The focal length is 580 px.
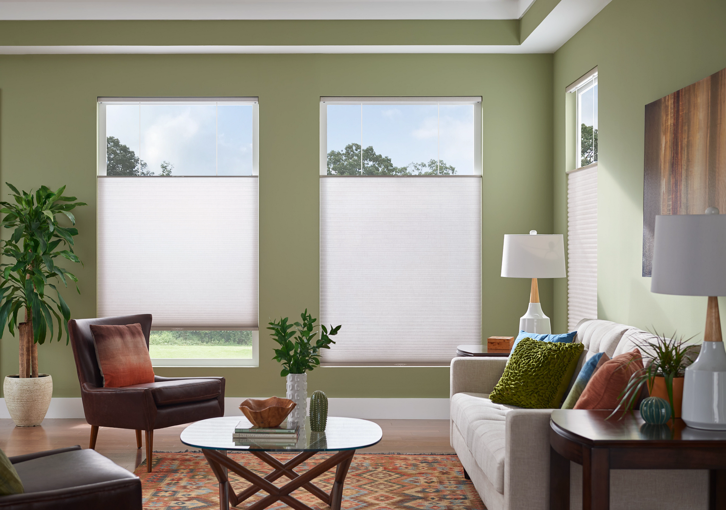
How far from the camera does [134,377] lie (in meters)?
4.02

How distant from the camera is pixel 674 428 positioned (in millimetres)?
2150

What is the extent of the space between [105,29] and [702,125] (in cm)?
460

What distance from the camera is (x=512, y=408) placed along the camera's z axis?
3391 millimetres

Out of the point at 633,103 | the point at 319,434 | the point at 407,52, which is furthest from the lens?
the point at 407,52

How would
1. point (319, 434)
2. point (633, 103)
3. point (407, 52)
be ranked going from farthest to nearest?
1. point (407, 52)
2. point (633, 103)
3. point (319, 434)

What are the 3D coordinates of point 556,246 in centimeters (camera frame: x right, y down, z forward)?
(140, -6, 416)

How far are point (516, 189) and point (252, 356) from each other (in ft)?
9.36

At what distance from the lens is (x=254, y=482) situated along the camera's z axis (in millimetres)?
2760

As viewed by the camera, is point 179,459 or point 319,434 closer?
point 319,434

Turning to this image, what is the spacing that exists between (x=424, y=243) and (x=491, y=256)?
2.00 ft

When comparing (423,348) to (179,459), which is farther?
(423,348)

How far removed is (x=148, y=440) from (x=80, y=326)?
3.18 feet

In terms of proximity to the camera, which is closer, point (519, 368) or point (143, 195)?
point (519, 368)

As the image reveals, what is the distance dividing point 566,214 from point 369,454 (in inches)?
101

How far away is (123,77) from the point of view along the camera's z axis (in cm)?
518

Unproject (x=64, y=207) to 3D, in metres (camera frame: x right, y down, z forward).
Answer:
(-2.55, -0.41, 4.92)

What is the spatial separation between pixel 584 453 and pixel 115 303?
4387mm

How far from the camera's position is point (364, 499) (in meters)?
3.25

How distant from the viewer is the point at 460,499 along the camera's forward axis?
327 cm

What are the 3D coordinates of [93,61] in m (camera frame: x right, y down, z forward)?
(-2.42, -1.74, 5.18)

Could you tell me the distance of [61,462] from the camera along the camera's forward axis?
2.38 metres

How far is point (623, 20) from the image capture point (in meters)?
3.80
